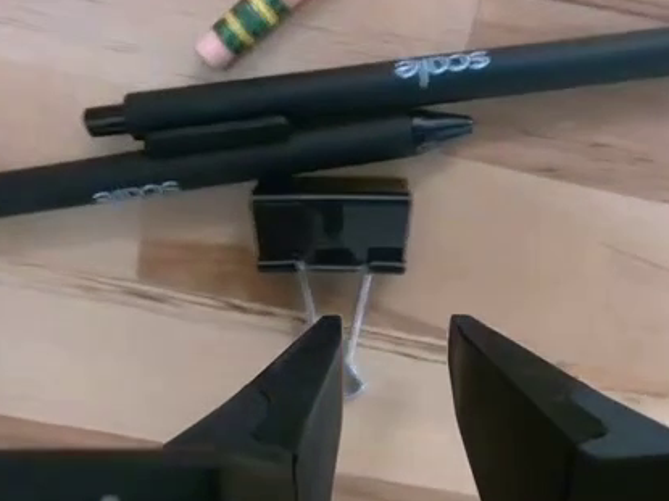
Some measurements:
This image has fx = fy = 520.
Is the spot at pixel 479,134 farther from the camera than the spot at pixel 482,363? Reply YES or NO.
YES
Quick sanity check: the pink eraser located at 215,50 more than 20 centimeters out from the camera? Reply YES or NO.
NO
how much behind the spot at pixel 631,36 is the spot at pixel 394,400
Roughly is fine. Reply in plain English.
The distance from the camera to the spot at pixel 394,400 exceeds that to the spot at pixel 631,36 by 3 centimeters.
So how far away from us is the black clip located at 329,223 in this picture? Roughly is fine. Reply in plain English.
The z-distance from the camera to the black clip located at 329,223 is 11 centimeters.
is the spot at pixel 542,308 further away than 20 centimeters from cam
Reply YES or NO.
NO
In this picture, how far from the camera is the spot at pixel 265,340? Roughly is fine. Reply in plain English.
The camera sees the spot at pixel 265,340 at a depth of 13 centimeters.
